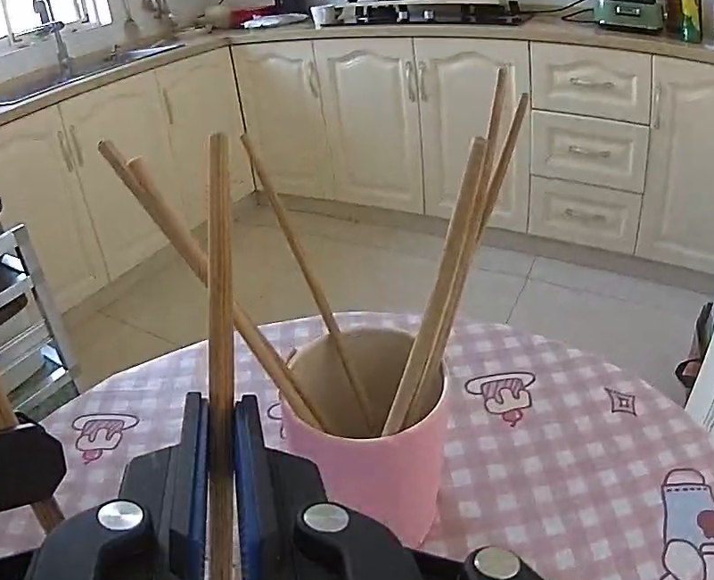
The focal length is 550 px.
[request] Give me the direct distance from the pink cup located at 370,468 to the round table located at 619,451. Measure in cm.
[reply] Around 20.4 centimetres, point to point.
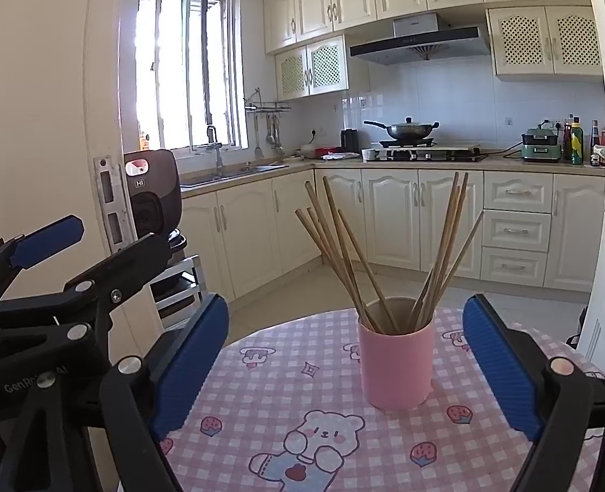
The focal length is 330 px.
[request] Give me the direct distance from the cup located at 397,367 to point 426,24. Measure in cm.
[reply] Around 212.5 centimetres, point to point.
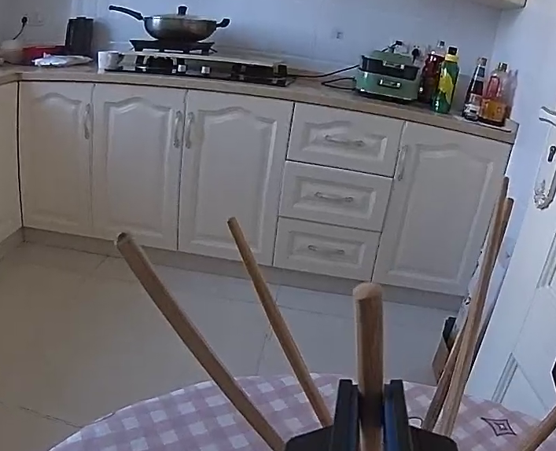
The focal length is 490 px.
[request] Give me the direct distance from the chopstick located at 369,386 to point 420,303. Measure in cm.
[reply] Around 189.8 centimetres, point to point.
